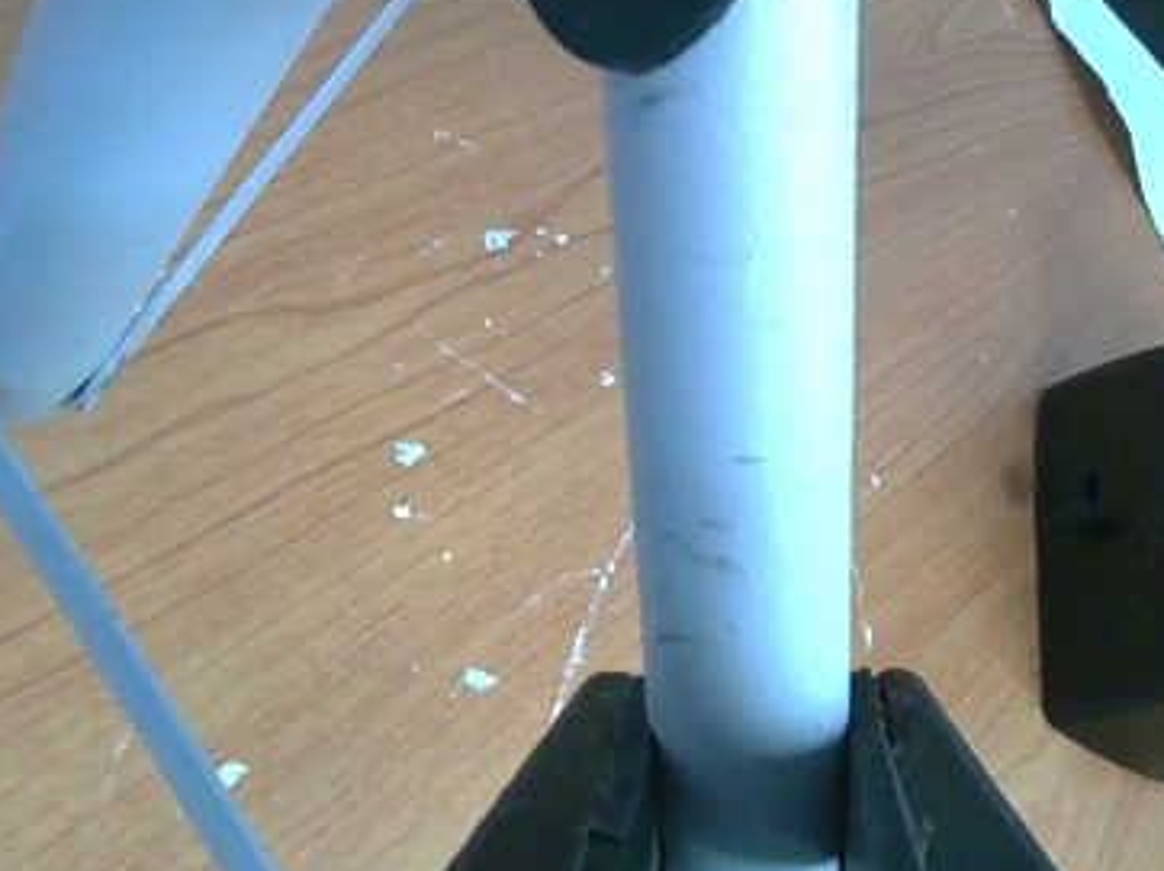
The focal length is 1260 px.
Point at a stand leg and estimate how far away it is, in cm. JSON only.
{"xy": [731, 143], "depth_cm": 6.0}
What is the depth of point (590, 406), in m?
0.28
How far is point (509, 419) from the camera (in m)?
0.27
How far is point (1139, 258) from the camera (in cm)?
44.0
